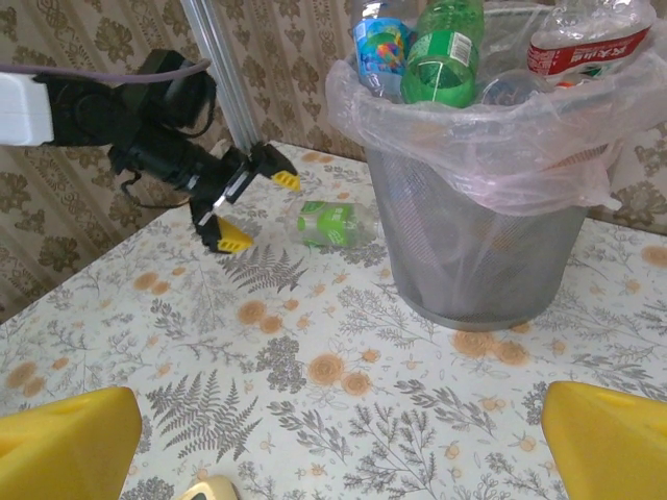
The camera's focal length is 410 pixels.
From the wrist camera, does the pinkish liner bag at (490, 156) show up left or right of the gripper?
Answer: My answer: right.
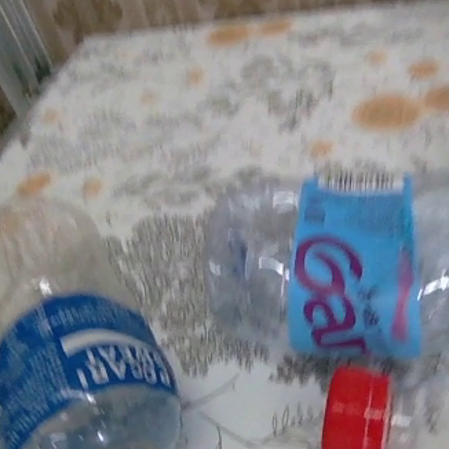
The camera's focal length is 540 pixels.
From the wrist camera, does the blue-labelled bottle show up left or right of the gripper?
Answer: My answer: left.
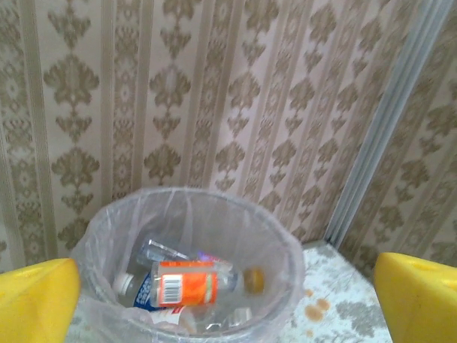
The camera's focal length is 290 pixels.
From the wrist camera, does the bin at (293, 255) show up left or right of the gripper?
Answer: My answer: right.
